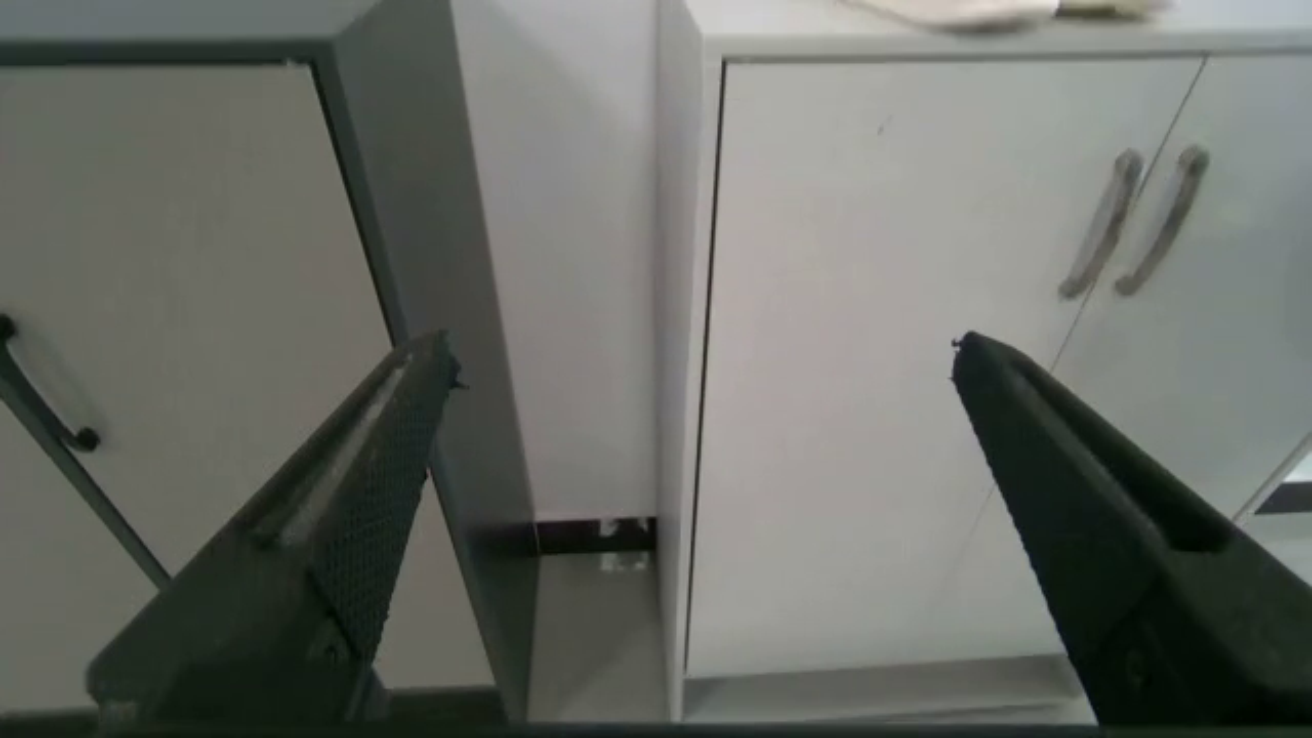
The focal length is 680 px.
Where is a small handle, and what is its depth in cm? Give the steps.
Position in the image: (1196, 160)
Endpoints: (1128, 295), (1203, 150)
Size in the image = sqrt((1203 - 1128)^2 + (295 - 150)^2) = 163 px
Real size: about 7.1 cm
Distance = focal length * real size / size in the image = 680 * 7.1 / 163 = 29.6 cm
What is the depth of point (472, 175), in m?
0.47
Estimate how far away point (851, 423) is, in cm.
38.1
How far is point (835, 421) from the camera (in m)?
0.38
